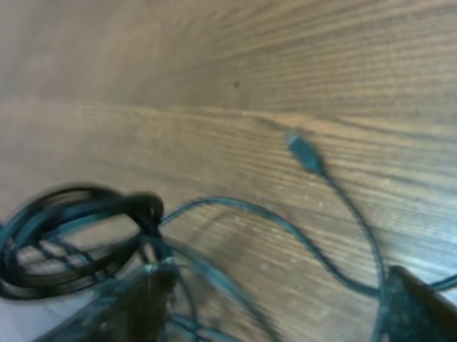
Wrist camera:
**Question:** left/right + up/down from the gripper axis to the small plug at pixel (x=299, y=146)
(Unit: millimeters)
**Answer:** 15 to the right, 36 down

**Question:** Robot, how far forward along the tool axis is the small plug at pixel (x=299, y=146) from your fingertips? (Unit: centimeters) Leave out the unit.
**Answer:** 17.8

